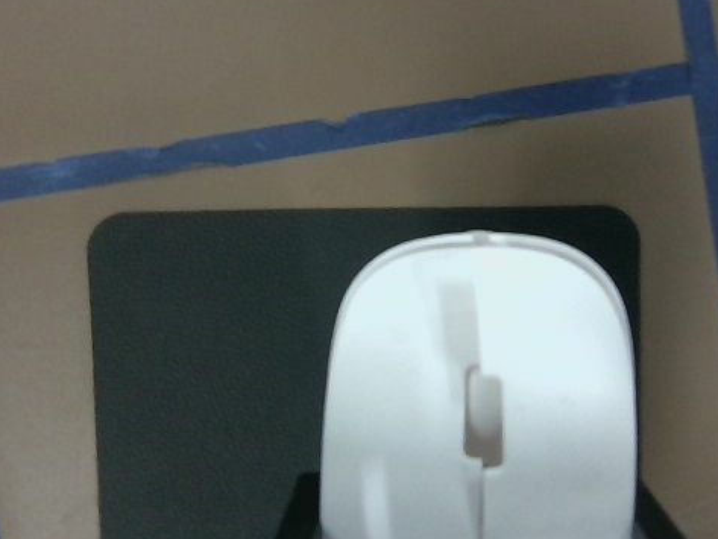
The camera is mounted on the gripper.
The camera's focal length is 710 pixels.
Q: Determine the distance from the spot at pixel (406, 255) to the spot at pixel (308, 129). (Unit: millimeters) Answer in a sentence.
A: The vector from the spot at pixel (406, 255) to the spot at pixel (308, 129) has a length of 89 millimeters.
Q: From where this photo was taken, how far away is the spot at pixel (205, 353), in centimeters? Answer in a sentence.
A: The depth of the spot at pixel (205, 353) is 22 centimeters.
